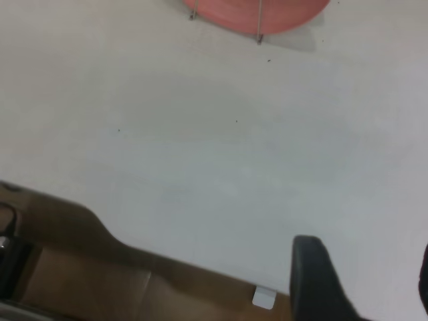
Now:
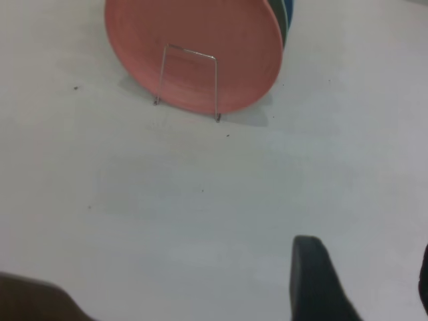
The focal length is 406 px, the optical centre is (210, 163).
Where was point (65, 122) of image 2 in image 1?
[94, 35]
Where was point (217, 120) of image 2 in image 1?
[259, 42]
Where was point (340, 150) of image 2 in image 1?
[394, 83]
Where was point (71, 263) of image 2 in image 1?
[100, 187]
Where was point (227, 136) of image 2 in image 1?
[268, 60]
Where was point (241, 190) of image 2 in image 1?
[278, 123]
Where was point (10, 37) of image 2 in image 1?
out of view
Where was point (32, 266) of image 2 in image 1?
[62, 186]
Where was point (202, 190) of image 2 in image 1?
[236, 121]
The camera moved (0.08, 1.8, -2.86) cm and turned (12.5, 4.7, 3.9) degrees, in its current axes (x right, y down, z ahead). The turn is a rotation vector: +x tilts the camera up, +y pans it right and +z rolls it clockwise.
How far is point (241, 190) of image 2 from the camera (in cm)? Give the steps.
Match in image 1: (278, 123)
Lens distortion: small
Corrected for the turn = (278, 123) rotated by (-12.5, -4.7, -3.9) degrees = (244, 208)
Disparity in y = 208 - 190 = 18 px
Pixels from centre = 208 - 163 = 45 px
Depth = (focal length × move down - pixels from centre × move ahead) / disparity = (406 × 1.8 - 45 × (-2.86)) / 18 = (730.8 - (-128.7)) / 18 = 859.5 / 18 = 47.8 cm
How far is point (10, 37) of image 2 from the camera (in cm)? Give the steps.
Match in image 1: out of view, so can't triangulate
Depth ≈ 56.7 cm
